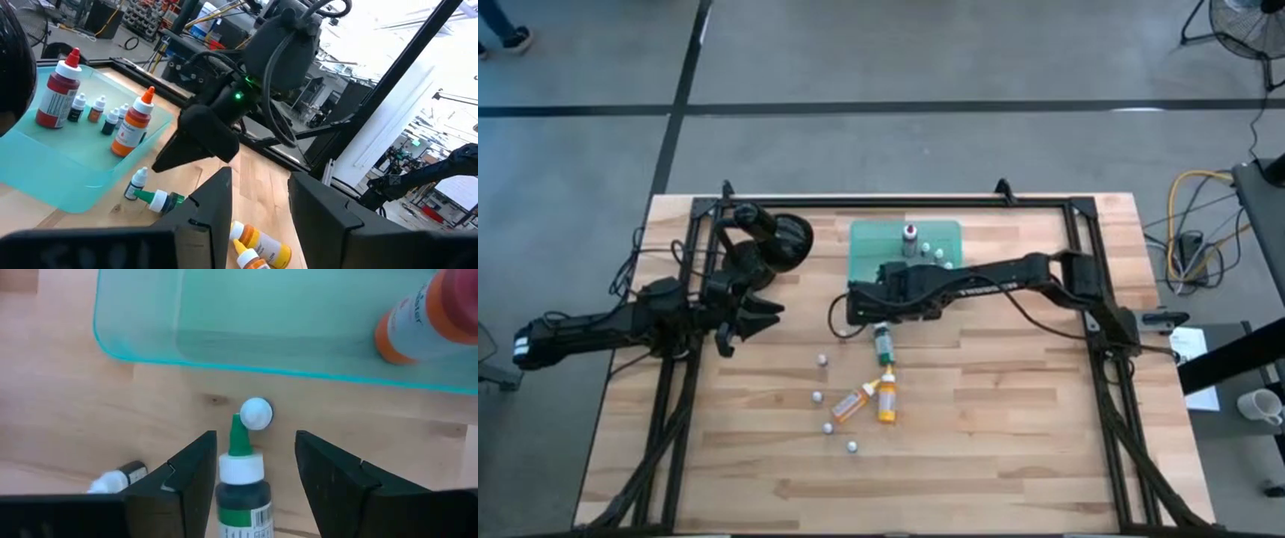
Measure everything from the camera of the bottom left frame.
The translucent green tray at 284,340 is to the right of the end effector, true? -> yes
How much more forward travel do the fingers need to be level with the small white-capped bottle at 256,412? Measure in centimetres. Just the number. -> 3.0
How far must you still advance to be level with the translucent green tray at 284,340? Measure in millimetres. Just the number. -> 71
